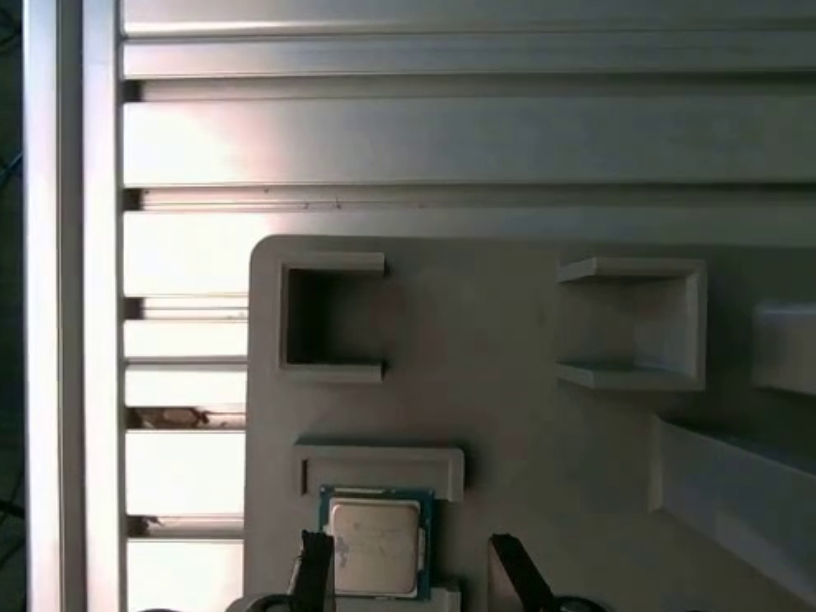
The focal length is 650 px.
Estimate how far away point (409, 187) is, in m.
0.236
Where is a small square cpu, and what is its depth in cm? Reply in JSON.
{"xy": [378, 528], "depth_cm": 21.4}
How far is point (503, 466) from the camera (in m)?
0.227
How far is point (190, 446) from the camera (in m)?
0.237
